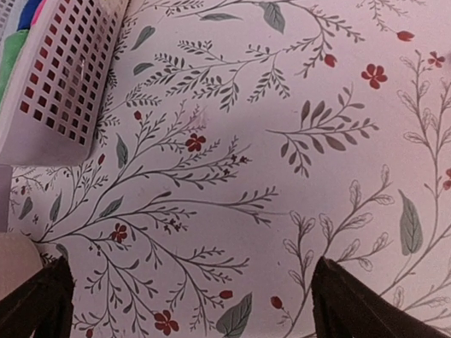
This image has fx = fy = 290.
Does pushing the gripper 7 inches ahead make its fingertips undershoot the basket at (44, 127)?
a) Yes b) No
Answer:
b
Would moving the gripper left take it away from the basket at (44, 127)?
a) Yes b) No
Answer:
b
